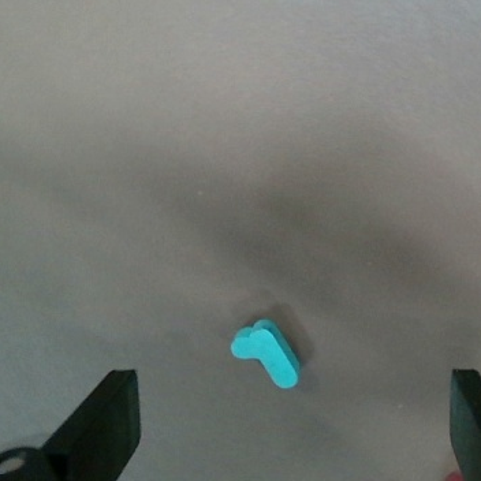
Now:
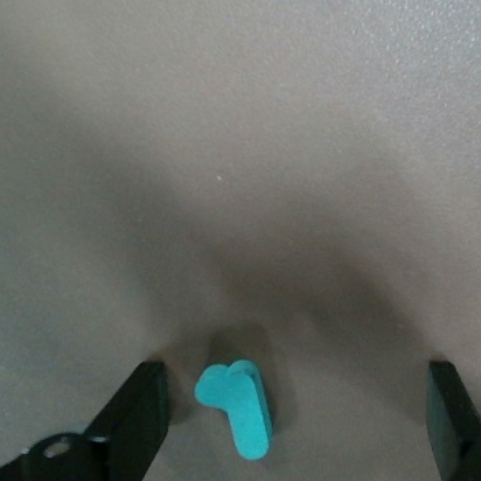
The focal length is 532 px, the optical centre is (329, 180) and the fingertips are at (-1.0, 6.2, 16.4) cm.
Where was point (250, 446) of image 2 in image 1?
[283, 378]
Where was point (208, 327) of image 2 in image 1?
[229, 300]
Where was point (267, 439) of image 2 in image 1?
[295, 373]
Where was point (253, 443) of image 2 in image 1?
[285, 376]
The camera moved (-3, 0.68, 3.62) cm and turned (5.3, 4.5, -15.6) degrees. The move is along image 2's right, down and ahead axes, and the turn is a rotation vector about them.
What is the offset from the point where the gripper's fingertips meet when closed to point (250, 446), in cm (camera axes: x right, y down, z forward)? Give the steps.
Same point in image 1: (283, 378)
Lens distortion: small
Corrected for the turn = (283, 378) rotated by (-5.3, -4.5, 15.6) degrees = (177, 412)
Parallax in x = 177 - 250 = -73 px
Pixels from centre = 177 - 329 = -152 px
Depth = (focal length * move right - pixels from centre * move ahead) / parallax = (532 * (-3) - (-152) * 3.62) / (-73) = (-1596 - (-550.24)) / (-73) = -1045.76 / (-73) = 14.3 cm
Right of the camera = (x - centre x) * depth / focal length = (250 - 329) * 14.3 / 532 = -2.1 cm
Down from the camera = (y - centre y) * depth / focal length = (446 - 180) * 14.3 / 532 = 7.2 cm
From the fingertips = (right, down, depth) - fingertips = (-2.1, 7.2, 14.3) - (-1.0, 6.2, 16.4) = (-1.1, 1.0, -2.1) cm
Between the fingers? yes
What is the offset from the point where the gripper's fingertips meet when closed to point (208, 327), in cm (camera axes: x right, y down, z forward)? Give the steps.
Same point in image 1: (229, 300)
Lens distortion: small
Corrected for the turn = (229, 300) rotated by (-5.3, -4.5, 15.6) degrees = (146, 317)
Parallax in x = 146 - 208 = -62 px
Pixels from centre = 146 - 329 = -183 px
Depth = (focal length * move right - pixels from centre * move ahead) / parallax = (532 * (-3) - (-183) * 3.62) / (-62) = (-1596 - (-662.46)) / (-62) = -933.54 / (-62) = 15.1 cm
Right of the camera = (x - centre x) * depth / focal length = (208 - 329) * 15.1 / 532 = -3.4 cm
Down from the camera = (y - centre y) * depth / focal length = (327 - 180) * 15.1 / 532 = 4.2 cm
From the fingertips = (right, down, depth) - fingertips = (-3.4, 4.2, 15.1) - (-1.0, 6.2, 16.4) = (-2.4, -2.0, -1.3) cm
Between the fingers? no
